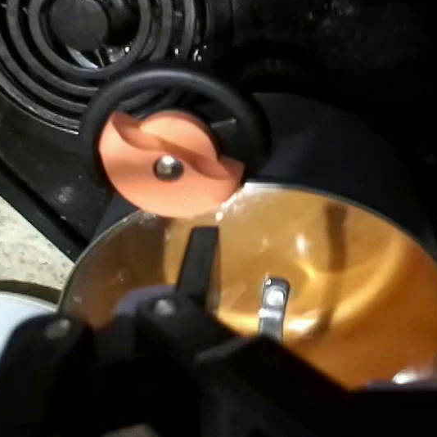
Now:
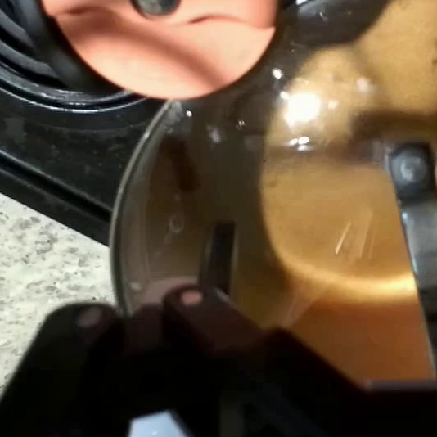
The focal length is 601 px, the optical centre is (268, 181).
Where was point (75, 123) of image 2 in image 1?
[45, 132]
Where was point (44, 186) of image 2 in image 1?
[0, 168]
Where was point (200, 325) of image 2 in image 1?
on the gripper
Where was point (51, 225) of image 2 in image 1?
out of view
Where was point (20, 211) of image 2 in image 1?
out of view
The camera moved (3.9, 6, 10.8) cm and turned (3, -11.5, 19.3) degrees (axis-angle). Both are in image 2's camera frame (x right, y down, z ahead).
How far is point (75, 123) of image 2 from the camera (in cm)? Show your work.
Same point in image 1: (45, 132)
Lens distortion: small
With the camera's turn undone = (45, 132) rotated by (-3, 11.5, -19.3) degrees = (174, 218)
Disparity in x = 174 − 75 = 99 px
Pixels from centre = 174 − 268 = -94 px
Depth = (focal length × move right − pixels from centre × move ahead) ÷ disparity = (601 × 3.9 − (-94) × 10.8) ÷ 99 = (2343.9 − (-1015.2)) ÷ 99 = 3359.1 ÷ 99 = 33.9 cm
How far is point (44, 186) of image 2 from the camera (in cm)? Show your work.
Same point in image 1: (0, 168)
Lens distortion: small
With the camera's turn undone = (0, 168) rotated by (-3, 11.5, -19.3) degrees = (147, 263)
Disparity in x = 147 − 44 = 103 px
Pixels from centre = 147 − 268 = -121 px
Depth = (focal length × move right − pixels from centre × move ahead) ÷ disparity = (601 × 3.9 − (-121) × 10.8) ÷ 103 = (2343.9 − (-1306.8)) ÷ 103 = 3650.7 ÷ 103 = 35.4 cm
